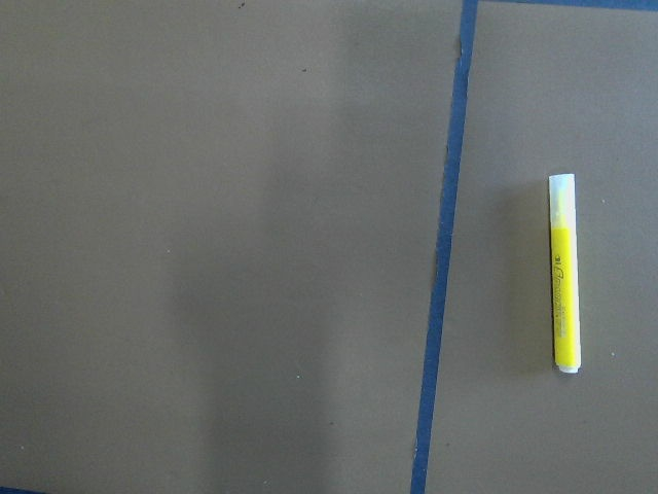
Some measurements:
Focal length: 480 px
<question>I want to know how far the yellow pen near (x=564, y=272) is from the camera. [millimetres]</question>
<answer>316 millimetres</answer>
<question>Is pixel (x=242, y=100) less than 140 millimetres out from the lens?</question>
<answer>no</answer>
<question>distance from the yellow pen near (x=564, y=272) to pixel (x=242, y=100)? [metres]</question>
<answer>0.252 metres</answer>
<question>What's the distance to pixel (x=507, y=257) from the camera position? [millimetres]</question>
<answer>329 millimetres</answer>
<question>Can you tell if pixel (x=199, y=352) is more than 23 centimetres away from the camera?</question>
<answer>yes</answer>
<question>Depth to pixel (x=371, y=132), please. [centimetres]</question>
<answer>33.4 centimetres</answer>
